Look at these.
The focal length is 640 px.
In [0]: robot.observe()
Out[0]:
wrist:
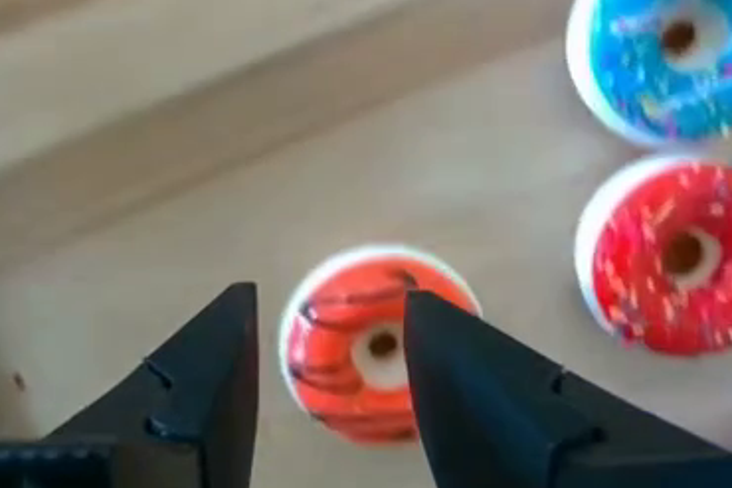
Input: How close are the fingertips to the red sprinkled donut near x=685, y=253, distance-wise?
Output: Distance is 105 mm.
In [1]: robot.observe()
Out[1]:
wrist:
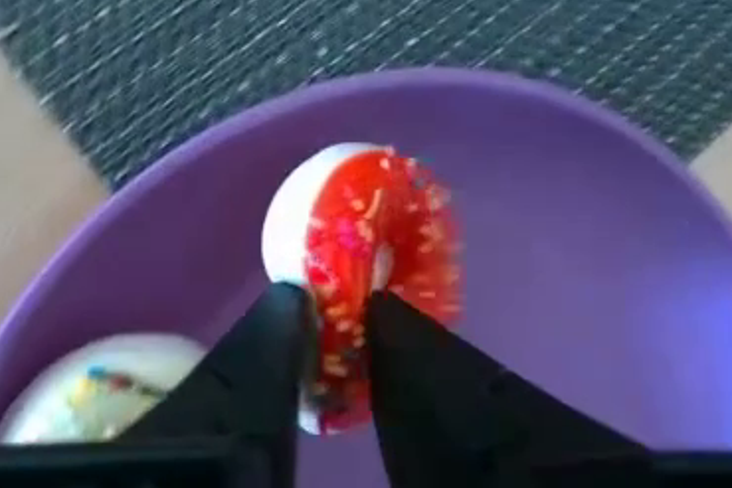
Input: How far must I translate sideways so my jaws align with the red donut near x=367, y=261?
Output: Roughly 3 mm to the right.
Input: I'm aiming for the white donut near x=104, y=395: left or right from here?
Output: I'd say left.
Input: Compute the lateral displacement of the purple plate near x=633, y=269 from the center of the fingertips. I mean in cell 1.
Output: Approximately 82 mm to the right.
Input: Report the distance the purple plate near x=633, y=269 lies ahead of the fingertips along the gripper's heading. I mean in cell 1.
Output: Close to 55 mm.
